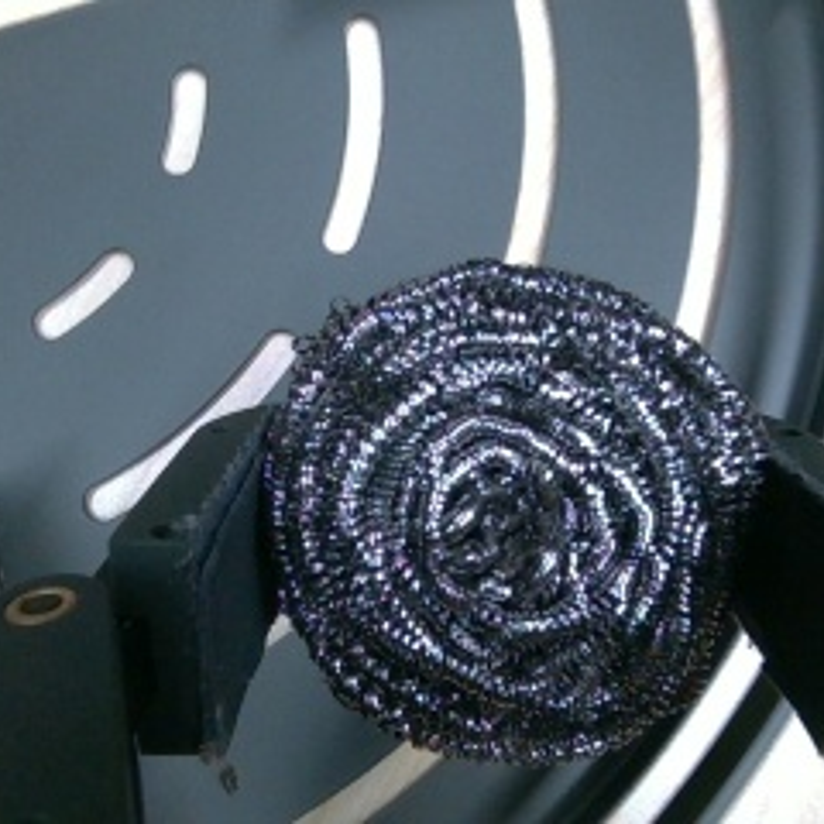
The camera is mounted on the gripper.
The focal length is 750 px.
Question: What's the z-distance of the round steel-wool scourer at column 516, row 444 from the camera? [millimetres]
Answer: 79 millimetres

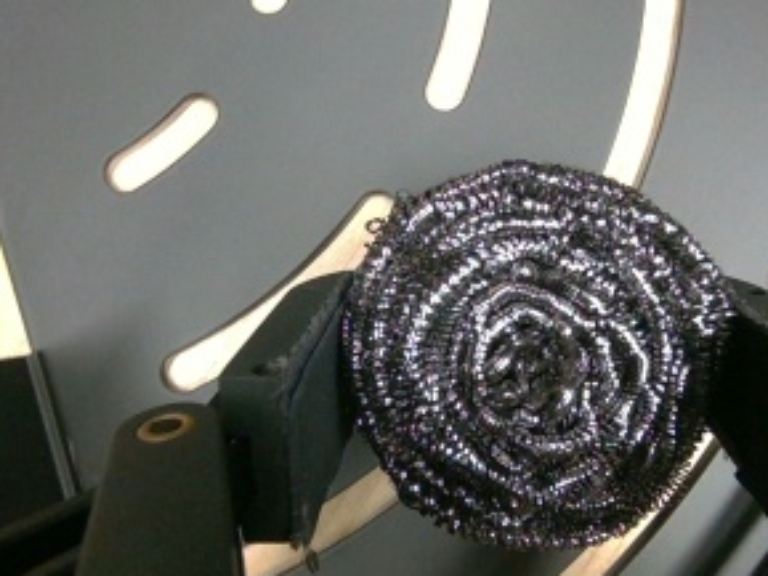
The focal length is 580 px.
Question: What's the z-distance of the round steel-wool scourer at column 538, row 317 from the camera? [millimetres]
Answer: 77 millimetres

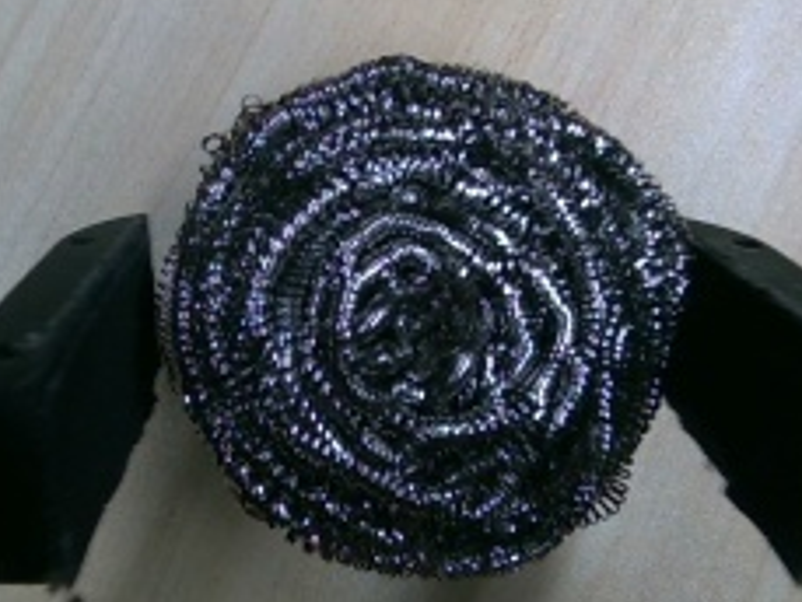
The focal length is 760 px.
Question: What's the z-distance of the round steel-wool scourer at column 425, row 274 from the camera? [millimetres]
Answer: 77 millimetres

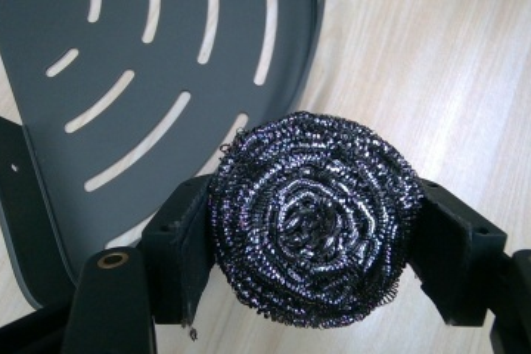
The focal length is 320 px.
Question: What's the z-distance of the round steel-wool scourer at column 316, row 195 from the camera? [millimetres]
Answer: 80 millimetres

